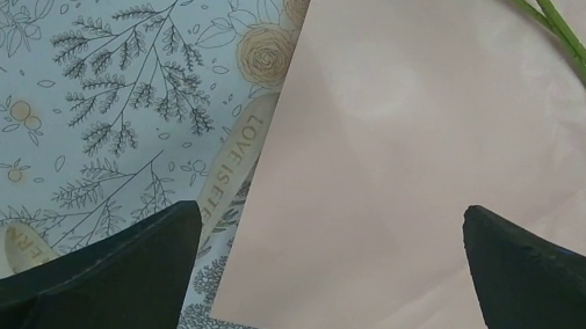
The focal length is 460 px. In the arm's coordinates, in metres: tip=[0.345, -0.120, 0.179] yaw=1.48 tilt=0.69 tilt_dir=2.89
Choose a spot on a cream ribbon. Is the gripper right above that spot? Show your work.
Cream ribbon: pixel (12, 249)
Spot straight below the gripper: (303, 140)
Gap right in the image: about -0.189 m
Gap up in the image: about -0.067 m
Image right, in the arm's axes = (cos(yaw), sin(yaw)) = (cos(1.48), sin(1.48)) = (0.091, 0.996)
Image up, in the arm's axes = (-sin(yaw), cos(yaw)) = (-0.996, 0.091)
Move = gap right * image right + gap up * image up = -0.189 * (0.091, 0.996) + (-0.067) * (-0.996, 0.091) = (0.050, -0.194) m
Goal = tip + move = (0.345, -0.120) + (0.050, -0.194) = (0.395, -0.314) m
Length of the move = sqrt(0.050^2 + (-0.194)^2) = 0.200 m
Lined up (within 0.02 m)? 0.200 >= 0.02, so no
